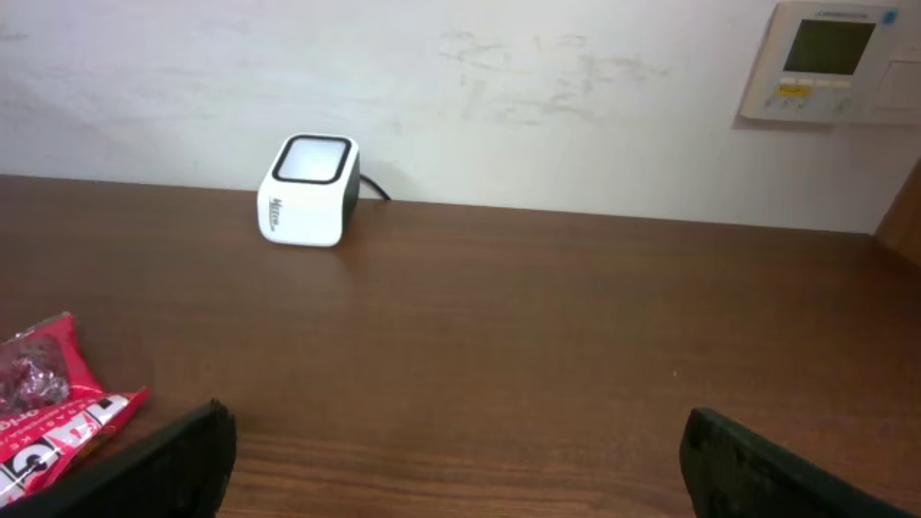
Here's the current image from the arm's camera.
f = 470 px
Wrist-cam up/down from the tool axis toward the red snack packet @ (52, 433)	down
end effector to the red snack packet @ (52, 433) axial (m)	0.111
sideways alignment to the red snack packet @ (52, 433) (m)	0.215 to the left
